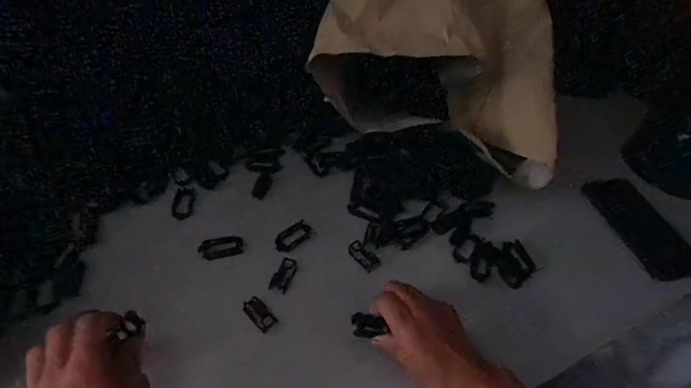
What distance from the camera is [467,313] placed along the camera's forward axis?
0.47 m

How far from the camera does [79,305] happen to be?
44.6 centimetres

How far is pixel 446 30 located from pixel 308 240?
325 mm

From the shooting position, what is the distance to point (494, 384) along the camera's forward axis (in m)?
0.36

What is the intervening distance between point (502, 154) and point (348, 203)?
0.24 meters

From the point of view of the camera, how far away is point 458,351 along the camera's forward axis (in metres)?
0.37

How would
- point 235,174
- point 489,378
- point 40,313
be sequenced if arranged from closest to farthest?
point 489,378
point 40,313
point 235,174

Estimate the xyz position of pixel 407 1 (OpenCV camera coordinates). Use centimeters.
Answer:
(8.2, -25.4, 53.8)

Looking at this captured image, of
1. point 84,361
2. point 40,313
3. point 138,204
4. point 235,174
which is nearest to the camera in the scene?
point 84,361

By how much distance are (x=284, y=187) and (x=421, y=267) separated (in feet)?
0.72

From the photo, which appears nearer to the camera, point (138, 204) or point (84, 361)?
point (84, 361)

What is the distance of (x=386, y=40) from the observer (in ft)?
1.69

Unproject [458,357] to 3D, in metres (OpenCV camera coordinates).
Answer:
(0.101, 0.146, 0.364)

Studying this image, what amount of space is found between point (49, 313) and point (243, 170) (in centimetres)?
27.4

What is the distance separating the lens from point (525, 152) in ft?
1.87

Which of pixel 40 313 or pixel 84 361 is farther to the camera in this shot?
pixel 40 313

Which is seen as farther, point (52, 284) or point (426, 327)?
point (52, 284)

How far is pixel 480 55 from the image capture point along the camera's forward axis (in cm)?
54.2

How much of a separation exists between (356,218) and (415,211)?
8.0cm

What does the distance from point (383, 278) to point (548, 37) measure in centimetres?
42.0

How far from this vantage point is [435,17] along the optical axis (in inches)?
20.92

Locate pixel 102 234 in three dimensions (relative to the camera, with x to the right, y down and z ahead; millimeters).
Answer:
(-288, 48, 483)

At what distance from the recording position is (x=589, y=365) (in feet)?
1.11
